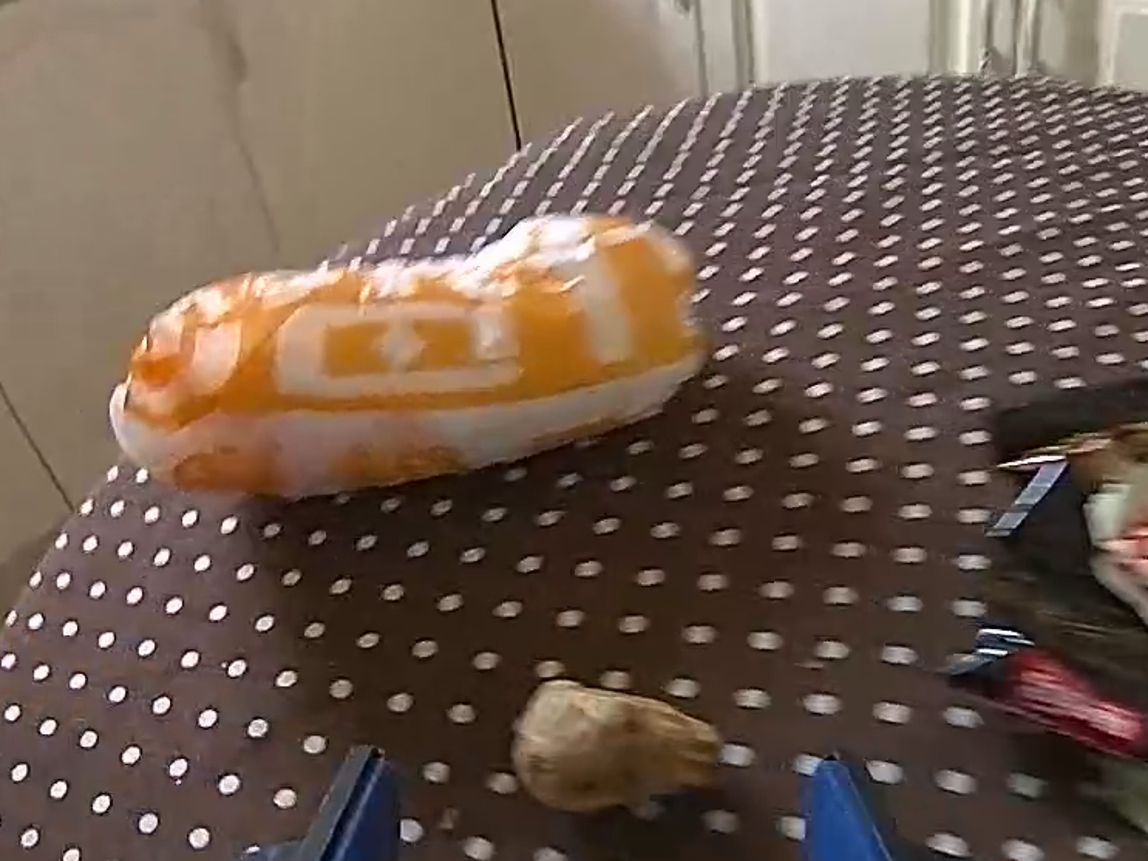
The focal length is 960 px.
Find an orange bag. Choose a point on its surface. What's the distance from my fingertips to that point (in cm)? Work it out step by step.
Where the fingertips would meet: pixel (604, 797), depth ≈ 12.9 cm
Orange bag: pixel (339, 377), depth ≈ 17.1 cm
Ahead = object depth - fingertip depth = 17.1 - 12.9 = 4.2 cm
Right of the fingertips ≈ -4.9 cm
Down from the fingertips ≈ -6.5 cm
Total distance = √(ahead² + right² + down²) = √(4.2² + (-4.9)² + (-6.5)²) = 9.2 cm
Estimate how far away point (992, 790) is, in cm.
13.9
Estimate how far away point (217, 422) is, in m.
0.170
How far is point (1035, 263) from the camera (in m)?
0.239
